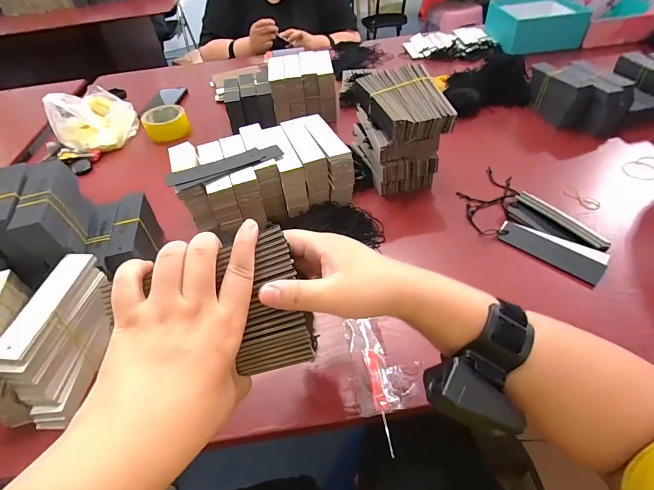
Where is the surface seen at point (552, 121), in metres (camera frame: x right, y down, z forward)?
(0.471, -0.258, 0.728)

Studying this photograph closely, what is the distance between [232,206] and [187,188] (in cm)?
6.2

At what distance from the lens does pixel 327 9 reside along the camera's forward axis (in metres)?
1.548

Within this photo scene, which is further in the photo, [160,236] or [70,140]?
[70,140]

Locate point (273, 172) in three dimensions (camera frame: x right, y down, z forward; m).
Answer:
(-0.075, -0.102, 0.488)

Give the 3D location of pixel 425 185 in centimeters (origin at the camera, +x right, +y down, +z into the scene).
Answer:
(16.7, -10.2, 59.0)

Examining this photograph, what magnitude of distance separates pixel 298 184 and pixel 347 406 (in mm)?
298

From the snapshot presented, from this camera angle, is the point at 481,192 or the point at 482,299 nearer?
the point at 482,299

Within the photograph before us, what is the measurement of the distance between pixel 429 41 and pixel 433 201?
0.786 m

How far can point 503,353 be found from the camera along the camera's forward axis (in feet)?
0.810

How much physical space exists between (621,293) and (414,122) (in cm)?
33.5

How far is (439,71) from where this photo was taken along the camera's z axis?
3.423ft

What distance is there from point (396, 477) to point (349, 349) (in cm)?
16.7

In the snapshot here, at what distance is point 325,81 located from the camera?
2.390 ft

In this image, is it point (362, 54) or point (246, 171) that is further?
point (362, 54)

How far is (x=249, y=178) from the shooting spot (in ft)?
1.530

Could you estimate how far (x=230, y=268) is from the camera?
9.37 inches

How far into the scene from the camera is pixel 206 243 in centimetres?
23.4

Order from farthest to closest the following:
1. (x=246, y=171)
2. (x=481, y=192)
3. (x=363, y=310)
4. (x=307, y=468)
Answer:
1. (x=307, y=468)
2. (x=481, y=192)
3. (x=246, y=171)
4. (x=363, y=310)

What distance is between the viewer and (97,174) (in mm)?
755

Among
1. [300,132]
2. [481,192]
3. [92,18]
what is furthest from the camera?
[92,18]

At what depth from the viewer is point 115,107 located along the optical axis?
0.834 m

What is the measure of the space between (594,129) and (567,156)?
9.3 cm
